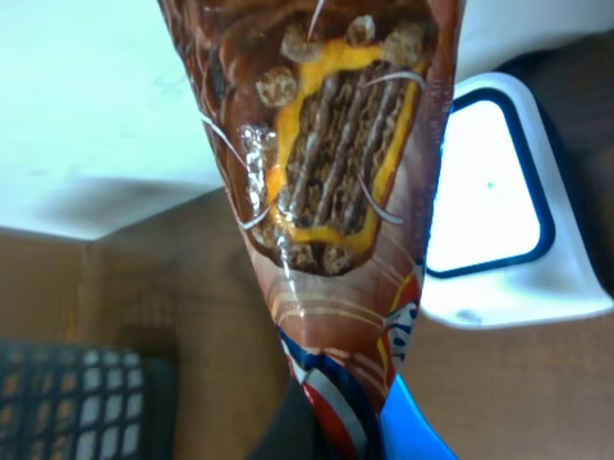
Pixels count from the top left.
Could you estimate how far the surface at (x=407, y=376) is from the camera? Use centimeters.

28.7

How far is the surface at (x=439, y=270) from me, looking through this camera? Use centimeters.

20.1

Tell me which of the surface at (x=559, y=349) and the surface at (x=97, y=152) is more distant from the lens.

surface at (x=97, y=152)

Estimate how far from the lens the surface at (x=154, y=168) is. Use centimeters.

48.1

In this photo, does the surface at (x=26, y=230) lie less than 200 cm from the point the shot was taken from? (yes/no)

Yes

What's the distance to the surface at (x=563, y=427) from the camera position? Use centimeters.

21.3

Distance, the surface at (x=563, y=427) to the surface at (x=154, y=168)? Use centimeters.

44.6

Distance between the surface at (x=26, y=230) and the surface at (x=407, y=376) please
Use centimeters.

78.0

